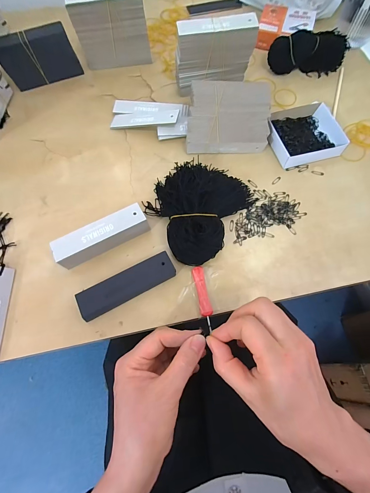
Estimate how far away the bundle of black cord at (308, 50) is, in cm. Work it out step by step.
Opposite edges: (269, 48), (349, 49)
Real size ~ 15.7 cm
Size in pixels = sqrt((349 - 269)**2 + (49 - 48)**2) = 80 px
Focal length ~ 240 px
Distance = focal length * real size / size in pixels = 240 * 15.7 / 80 = 47.1 cm
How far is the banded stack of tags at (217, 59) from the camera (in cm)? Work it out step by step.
Opposite edges: (187, 19), (187, 95)
Real size ~ 13.3 cm
Size in pixels = 95 - 19 = 76 px
Distance = focal length * real size / size in pixels = 240 * 13.3 / 76 = 42.0 cm
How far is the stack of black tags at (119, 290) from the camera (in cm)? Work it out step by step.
Opposite edges: (79, 310), (173, 263)
Real size ~ 13.7 cm
Size in pixels = sqrt((173 - 79)**2 + (310 - 263)**2) = 105 px
Distance = focal length * real size / size in pixels = 240 * 13.7 / 105 = 31.3 cm
